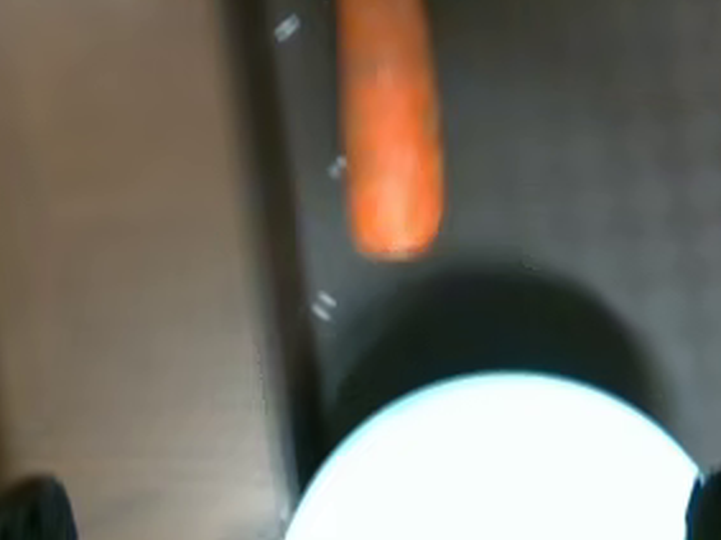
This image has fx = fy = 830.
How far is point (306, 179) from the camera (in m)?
0.256
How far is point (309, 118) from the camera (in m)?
0.256
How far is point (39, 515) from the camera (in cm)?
9.1
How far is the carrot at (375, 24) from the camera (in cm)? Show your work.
Physical size ≈ 2.5 cm
Edge pixels: (339, 27), (426, 21)
Size in the image = √((426 - 339)² + (27 - 21)²) = 87 px
Distance from the camera = focal length · physical size / size in the image = 830 · 2.5 / 87 = 23.9 cm
